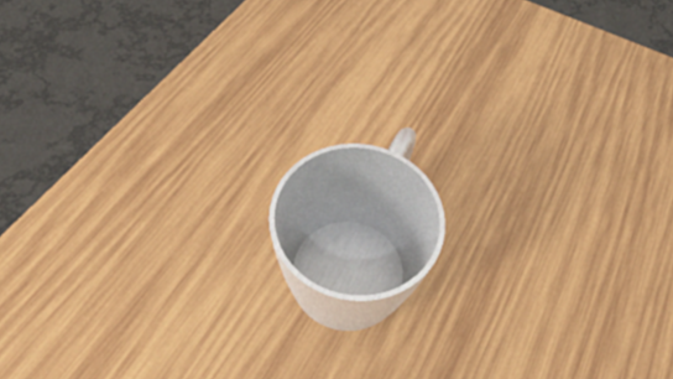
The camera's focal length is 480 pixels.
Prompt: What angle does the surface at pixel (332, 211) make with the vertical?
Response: about 7 degrees

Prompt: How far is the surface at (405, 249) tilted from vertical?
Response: about 7 degrees

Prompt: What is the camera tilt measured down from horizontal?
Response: about 59 degrees

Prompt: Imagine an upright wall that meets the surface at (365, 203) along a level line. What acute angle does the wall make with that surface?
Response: about 6 degrees

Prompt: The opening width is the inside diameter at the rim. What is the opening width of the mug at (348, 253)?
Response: about 80 millimetres

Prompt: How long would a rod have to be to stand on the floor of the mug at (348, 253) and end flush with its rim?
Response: about 75 millimetres

